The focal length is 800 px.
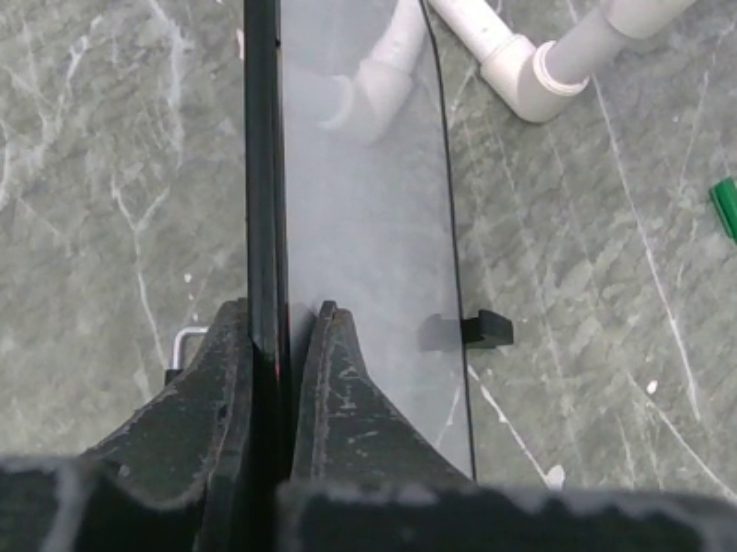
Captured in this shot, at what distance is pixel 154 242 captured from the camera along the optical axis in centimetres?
40.6

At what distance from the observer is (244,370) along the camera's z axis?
0.349ft

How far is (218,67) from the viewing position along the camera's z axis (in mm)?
438

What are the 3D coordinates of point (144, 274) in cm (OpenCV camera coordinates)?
(-11.4, -0.1, 40.2)

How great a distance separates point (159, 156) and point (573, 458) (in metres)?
0.27

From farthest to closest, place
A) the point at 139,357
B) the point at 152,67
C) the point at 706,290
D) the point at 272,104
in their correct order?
1. the point at 706,290
2. the point at 152,67
3. the point at 139,357
4. the point at 272,104

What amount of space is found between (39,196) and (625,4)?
0.984ft

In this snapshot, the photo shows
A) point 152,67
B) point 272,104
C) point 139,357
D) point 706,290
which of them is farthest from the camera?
point 706,290

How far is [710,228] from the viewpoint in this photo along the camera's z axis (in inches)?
19.45

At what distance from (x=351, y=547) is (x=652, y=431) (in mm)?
453

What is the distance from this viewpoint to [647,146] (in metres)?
0.50

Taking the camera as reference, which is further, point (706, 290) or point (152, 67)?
point (706, 290)

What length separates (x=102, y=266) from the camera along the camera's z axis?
397 millimetres

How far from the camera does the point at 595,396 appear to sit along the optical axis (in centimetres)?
44.9

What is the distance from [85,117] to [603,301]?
0.30m

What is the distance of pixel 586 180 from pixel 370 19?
28.8 centimetres

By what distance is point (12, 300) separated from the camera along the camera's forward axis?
0.38 metres

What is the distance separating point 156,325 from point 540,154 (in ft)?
0.80

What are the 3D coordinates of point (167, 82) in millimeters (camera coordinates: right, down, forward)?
(-111, -107, 428)

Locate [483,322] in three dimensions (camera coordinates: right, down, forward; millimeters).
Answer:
(57, 23, 408)

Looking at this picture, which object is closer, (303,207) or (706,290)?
(303,207)

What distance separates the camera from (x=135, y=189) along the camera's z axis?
410 millimetres
